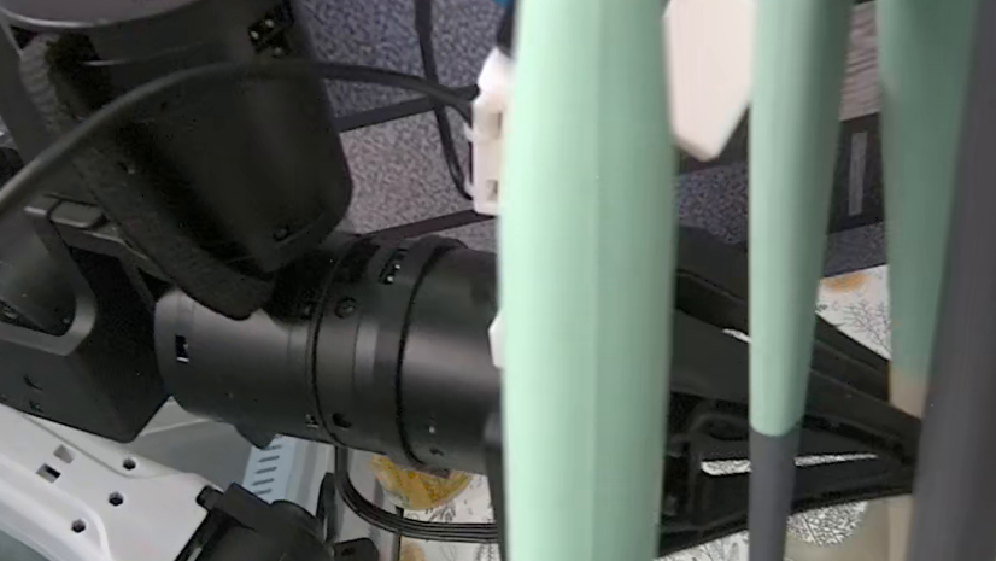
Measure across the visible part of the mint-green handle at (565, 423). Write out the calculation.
True span ≈ 1.1 cm
Endpoints: (503, 422), (664, 426)
Apparent span = √((664 − 503)² + (426 − 422)²) = 161 px
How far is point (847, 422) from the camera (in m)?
0.188
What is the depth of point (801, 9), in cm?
11.1
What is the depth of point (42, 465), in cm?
36.6
